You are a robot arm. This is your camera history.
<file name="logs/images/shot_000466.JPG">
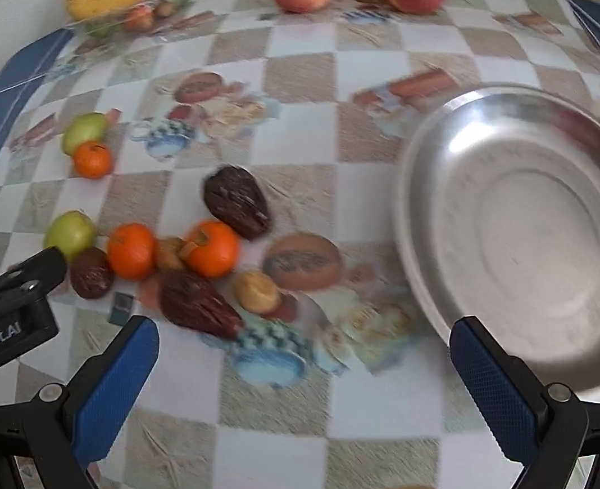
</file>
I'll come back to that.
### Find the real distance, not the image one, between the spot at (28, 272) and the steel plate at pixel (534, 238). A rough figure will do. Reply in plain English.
Around 29 cm.

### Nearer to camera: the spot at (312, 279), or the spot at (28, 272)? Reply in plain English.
The nearer one is the spot at (28, 272).

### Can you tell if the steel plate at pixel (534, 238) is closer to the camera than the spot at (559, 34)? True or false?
True

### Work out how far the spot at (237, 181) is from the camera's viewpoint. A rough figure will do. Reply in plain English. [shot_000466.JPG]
It's 21 cm away.

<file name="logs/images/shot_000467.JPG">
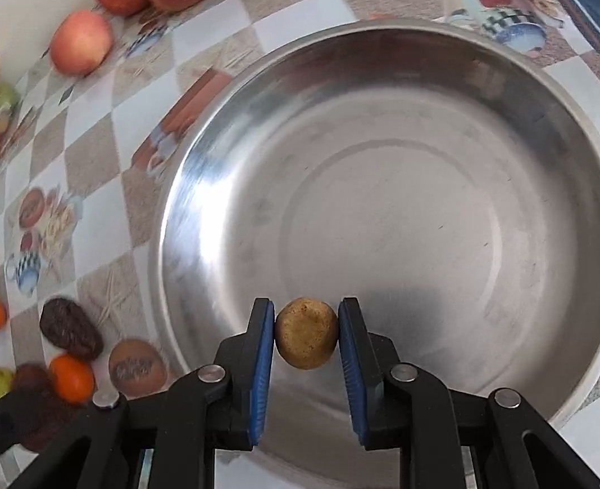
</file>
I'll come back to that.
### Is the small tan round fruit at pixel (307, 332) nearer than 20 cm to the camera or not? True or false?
True

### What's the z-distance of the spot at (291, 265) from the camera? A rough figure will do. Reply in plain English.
The spot at (291, 265) sits about 18 cm away.

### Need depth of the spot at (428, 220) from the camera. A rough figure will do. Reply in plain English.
The spot at (428, 220) sits about 16 cm away.

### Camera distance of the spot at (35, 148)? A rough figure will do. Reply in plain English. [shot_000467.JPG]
27 cm.

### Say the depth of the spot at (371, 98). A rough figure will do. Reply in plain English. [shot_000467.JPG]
About 18 cm from the camera.

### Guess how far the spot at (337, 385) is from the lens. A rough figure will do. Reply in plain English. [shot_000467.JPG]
The camera is 16 cm from the spot at (337, 385).

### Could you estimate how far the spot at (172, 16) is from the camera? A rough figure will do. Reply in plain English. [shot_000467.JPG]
Roughly 25 cm from the viewpoint.

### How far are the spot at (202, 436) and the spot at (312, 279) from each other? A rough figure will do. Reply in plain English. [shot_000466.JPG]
12 cm or so.

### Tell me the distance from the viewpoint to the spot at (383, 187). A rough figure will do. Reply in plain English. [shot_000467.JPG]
It's 17 cm away.

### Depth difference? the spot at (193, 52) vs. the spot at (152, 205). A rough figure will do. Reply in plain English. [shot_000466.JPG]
My estimate is 6 cm.

